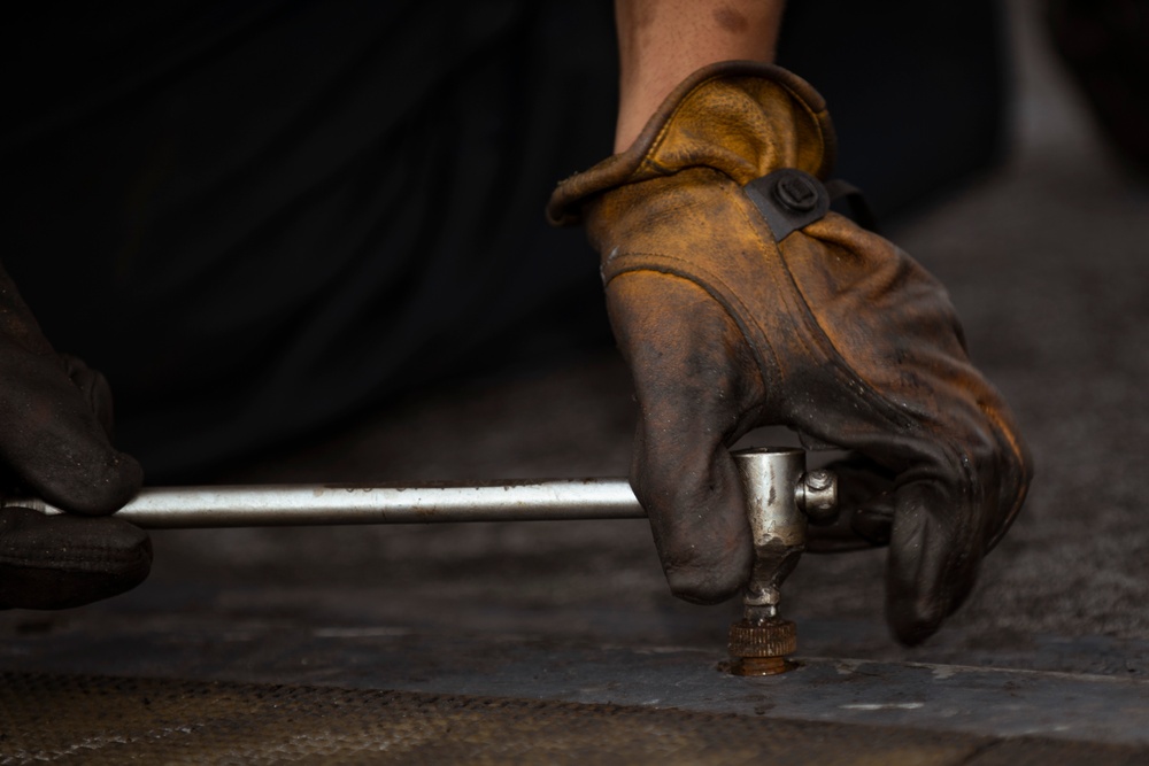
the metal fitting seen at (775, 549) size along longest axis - 0.077 m
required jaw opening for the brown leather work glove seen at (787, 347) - 0.118 m
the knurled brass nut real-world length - 0.023 m
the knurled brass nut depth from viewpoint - 0.701 m
